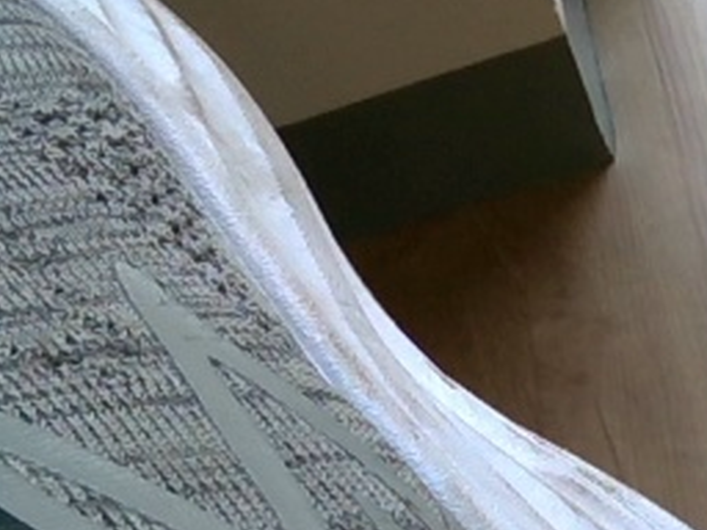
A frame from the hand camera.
What's the z-distance of the surface at (526,305) from the camera?
a) 688 mm
b) 69 mm
c) 148 mm
d) 319 mm
a
what is distance of the surface at (133,398) to the camera
a) 41 mm
b) 62 mm
c) 95 mm
c
What distance separates the surface at (197,282) from the camera?
a) 190 mm
b) 305 mm
c) 118 mm
c
In three-dimensional space, how far apart are the surface at (169,147) and the surface at (37,409)?
a) 34 mm
b) 54 mm
b
